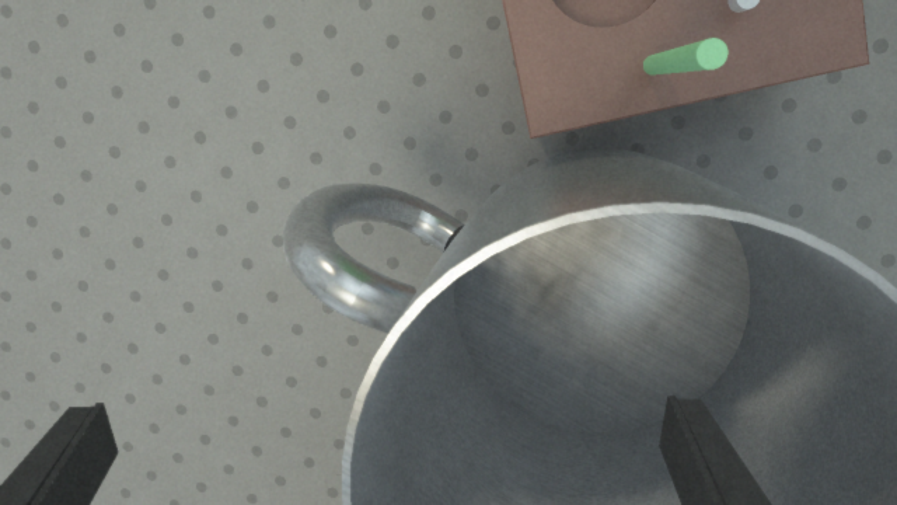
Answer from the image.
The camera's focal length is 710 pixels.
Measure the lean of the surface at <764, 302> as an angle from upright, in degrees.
2 deg.

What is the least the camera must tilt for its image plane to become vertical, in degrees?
75 deg.

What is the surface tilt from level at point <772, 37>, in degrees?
0 deg.

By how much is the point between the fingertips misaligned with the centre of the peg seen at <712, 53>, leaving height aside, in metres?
0.08 m.

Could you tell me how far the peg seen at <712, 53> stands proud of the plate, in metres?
0.06 m.

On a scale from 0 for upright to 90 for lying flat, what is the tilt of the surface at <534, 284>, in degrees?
90 deg.

